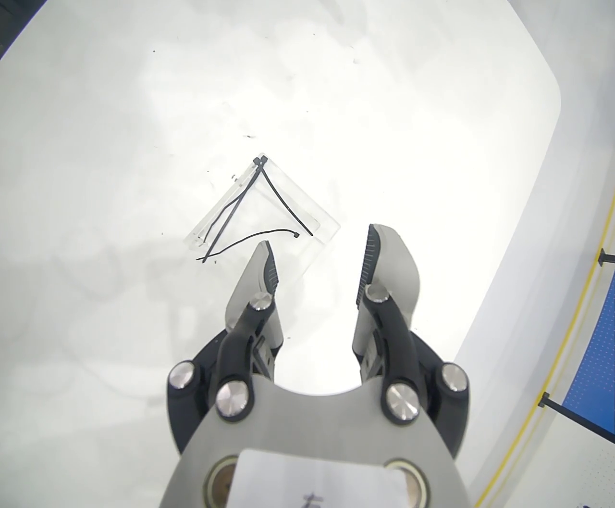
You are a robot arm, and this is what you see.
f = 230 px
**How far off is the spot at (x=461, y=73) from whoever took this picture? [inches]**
~11.4 inches

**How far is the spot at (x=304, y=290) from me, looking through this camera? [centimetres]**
~24.9 centimetres

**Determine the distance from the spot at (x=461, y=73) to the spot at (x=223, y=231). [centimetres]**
~36.3 centimetres

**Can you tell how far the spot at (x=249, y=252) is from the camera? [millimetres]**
~227 millimetres

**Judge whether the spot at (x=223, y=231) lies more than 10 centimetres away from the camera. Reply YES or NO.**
YES

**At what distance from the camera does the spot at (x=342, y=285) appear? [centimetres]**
~26.4 centimetres

